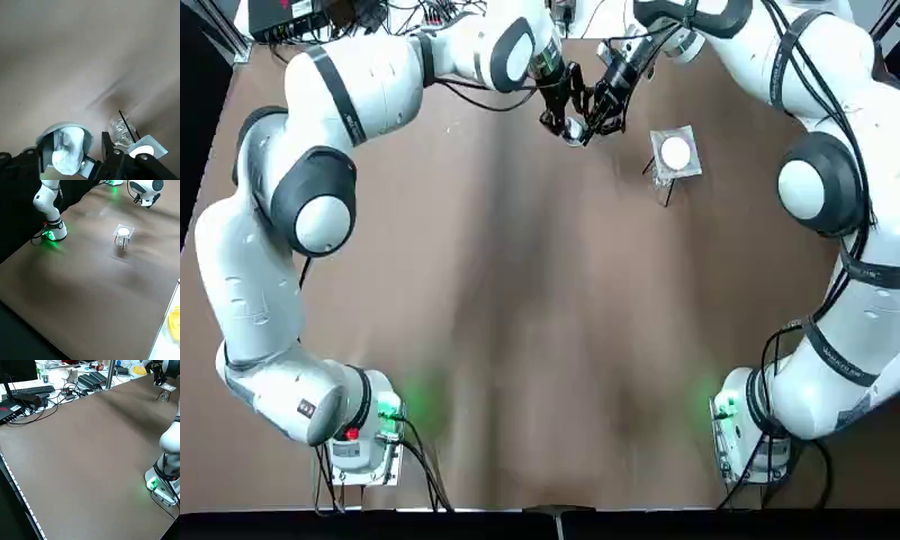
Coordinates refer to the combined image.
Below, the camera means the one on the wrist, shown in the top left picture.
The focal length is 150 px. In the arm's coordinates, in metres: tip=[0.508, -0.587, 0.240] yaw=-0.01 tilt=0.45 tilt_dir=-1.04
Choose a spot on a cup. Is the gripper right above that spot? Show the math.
Cup: at (87, 140)
Spot straight below the gripper: (77, 139)
Offset right in the image ≈ 0.013 m
Offset up in the image ≈ -0.016 m
Image right, in the arm's axes = (cos(yaw), sin(yaw)) = (cos(-0.01), sin(-0.01)) = (1.000, -0.010)
Image up, in the arm's axes = (-sin(yaw), cos(yaw)) = (0.010, 1.000)
Move = offset right × image right + offset up × image up = 0.013 × (1.000, -0.010) + (-0.016) × (0.010, 1.000) = (0.013, -0.016) m
Target = tip + move = (0.508, -0.587) + (0.013, -0.016) = (0.521, -0.603) m
Length of the move = √(0.013² + (-0.016)²) = 0.021 m
Lined up (within 0.02 m)? 0.021 ≥ 0.02, so no
